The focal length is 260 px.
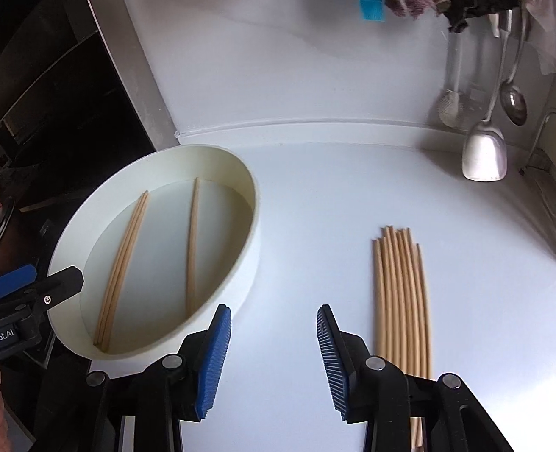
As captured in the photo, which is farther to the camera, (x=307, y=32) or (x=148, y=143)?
(x=148, y=143)

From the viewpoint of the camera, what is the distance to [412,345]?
204 mm

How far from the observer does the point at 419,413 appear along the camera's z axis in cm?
5.8

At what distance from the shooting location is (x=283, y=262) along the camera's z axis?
0.951ft

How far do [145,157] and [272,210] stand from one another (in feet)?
0.669

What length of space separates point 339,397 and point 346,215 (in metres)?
0.270

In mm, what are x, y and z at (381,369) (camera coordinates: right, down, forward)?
(33, 44, 68)

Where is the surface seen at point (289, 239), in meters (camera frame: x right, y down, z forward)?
(0.013, 0.016, 0.309)

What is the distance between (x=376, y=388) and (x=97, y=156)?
0.537 m

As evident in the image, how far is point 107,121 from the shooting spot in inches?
13.45

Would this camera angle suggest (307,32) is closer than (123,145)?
Yes

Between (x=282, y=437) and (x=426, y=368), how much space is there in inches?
5.78

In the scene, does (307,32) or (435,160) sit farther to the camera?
(435,160)

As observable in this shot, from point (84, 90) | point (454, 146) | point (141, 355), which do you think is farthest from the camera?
point (454, 146)

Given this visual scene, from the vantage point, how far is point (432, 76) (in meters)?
0.305

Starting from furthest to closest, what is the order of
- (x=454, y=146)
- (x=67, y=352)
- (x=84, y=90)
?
(x=454, y=146) → (x=84, y=90) → (x=67, y=352)

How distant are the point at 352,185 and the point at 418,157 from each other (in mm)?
143

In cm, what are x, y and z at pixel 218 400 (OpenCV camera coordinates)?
(-5.6, 16.2, 19.9)

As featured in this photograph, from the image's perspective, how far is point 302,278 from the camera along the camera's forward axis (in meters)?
0.273

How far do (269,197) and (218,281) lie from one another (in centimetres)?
14.9

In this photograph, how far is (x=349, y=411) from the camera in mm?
60

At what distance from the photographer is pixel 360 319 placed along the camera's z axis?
23.5cm

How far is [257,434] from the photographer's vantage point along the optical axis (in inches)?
6.89
